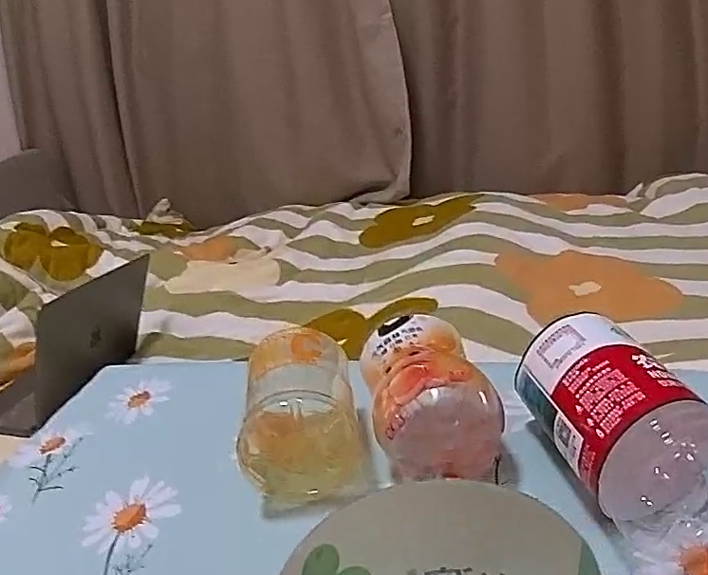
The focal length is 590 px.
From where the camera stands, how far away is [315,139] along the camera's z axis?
4.979ft

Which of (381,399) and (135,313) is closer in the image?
(381,399)

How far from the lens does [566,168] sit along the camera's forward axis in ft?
4.793

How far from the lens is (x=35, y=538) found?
11.12 inches

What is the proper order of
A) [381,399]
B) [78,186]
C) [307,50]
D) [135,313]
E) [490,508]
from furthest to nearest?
[78,186] > [307,50] > [135,313] > [381,399] > [490,508]

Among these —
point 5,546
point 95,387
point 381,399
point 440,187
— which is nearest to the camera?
point 381,399

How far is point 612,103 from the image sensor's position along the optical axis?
1387mm

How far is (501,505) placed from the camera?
0.368 feet

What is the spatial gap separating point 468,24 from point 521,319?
94.6 cm

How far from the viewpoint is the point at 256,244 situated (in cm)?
127.5

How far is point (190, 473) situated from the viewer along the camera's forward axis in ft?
1.022

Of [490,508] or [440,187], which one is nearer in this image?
[490,508]

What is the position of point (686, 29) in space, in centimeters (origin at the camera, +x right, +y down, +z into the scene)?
(80.7, -74.2, 125.5)

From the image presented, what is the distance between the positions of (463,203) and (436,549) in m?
1.175

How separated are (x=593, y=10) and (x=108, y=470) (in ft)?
4.756

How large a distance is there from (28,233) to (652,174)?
1.560 meters

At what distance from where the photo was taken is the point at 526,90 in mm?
1407

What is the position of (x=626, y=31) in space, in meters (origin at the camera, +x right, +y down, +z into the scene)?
(0.650, -0.708, 1.297)

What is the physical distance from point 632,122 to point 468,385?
1.425 meters

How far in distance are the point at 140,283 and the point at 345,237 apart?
1.545 feet

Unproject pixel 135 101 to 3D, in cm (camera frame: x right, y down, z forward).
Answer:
(-66.6, -59.5, 163.2)

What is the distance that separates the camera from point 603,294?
82.7cm

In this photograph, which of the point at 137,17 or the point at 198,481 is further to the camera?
the point at 137,17
